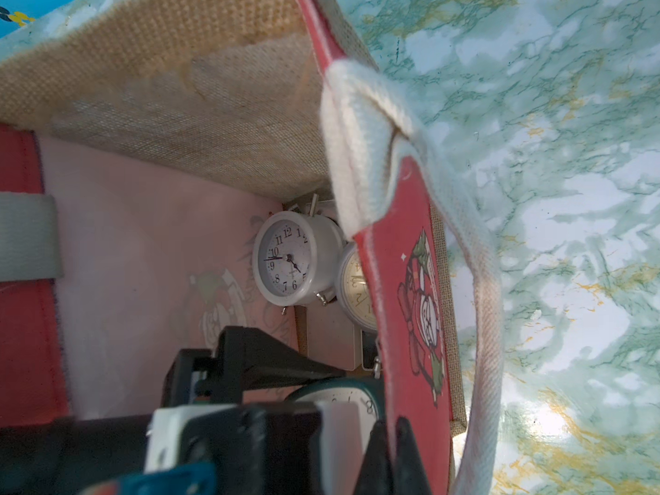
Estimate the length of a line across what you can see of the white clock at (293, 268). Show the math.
Physical size ≈ 7.5 cm
Opposite edges: (286, 306), (305, 215)
Size in pixels = sqrt((305 - 286)^2 + (306 - 215)^2) = 93 px
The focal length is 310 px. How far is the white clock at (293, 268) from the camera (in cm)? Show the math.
Distance = focal length * physical size / size in pixels = 310 * 7.5 / 93 = 25.0 cm
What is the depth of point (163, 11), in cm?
10.8
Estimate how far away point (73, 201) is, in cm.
16.7
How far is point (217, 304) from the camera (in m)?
0.247
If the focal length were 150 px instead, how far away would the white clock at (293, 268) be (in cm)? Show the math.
Distance = focal length * physical size / size in pixels = 150 * 7.5 / 93 = 12.1 cm
